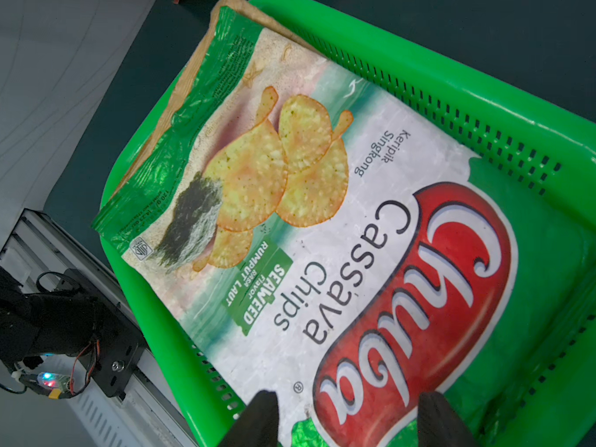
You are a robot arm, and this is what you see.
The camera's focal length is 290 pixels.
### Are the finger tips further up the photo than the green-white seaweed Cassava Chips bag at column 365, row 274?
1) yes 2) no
2

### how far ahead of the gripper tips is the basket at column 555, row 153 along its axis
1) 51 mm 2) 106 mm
2

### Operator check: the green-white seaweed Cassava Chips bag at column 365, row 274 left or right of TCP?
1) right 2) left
1

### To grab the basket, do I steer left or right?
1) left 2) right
2

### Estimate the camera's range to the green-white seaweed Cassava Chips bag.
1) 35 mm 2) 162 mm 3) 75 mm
2

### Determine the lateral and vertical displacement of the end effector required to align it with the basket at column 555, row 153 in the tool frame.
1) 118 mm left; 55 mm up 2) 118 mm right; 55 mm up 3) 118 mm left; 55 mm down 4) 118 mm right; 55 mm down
2

